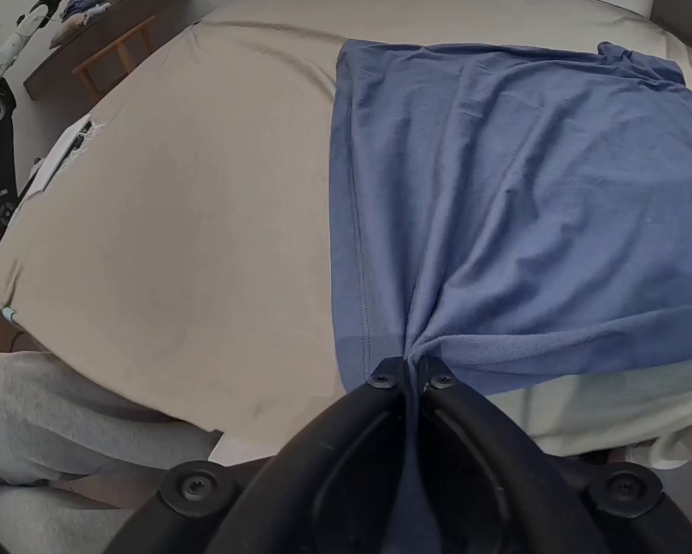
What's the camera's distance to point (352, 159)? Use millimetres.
244 millimetres
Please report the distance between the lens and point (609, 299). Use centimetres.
15.0 centimetres
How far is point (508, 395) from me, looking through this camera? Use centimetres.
15.1 centimetres
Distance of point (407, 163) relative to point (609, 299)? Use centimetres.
18.5 centimetres
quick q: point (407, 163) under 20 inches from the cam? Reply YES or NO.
YES
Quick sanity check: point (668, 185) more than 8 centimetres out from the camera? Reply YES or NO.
YES
